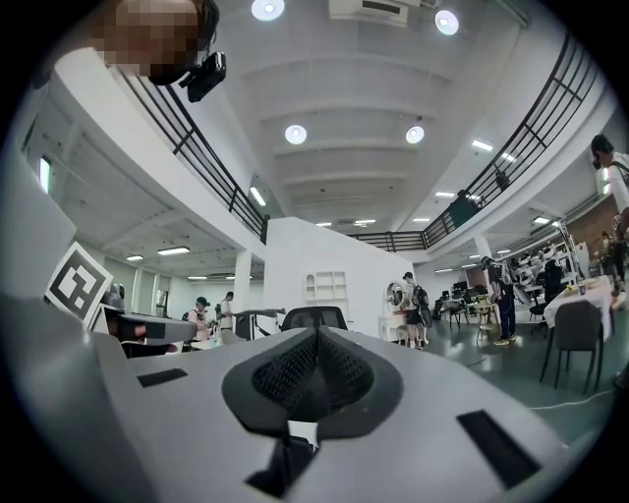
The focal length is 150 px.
**Give an estimate of the distance between point (191, 209) and point (369, 192).
A) 3.76 meters
B) 27.87 meters
C) 14.29 meters
D) 7.33 meters**
D

**Please identify which of point (242, 288) and point (400, 135) is nearest the camera.
A) point (242, 288)
B) point (400, 135)**
A

**I'd like the distance from the camera to point (191, 209).
A) 1.75 meters
B) 3.33 meters
C) 0.93 meters**
A

**At what distance from the camera does point (260, 321) appear?
A) 0.63 meters
B) 2.52 meters
C) 0.32 meters
D) 1.27 meters**
B

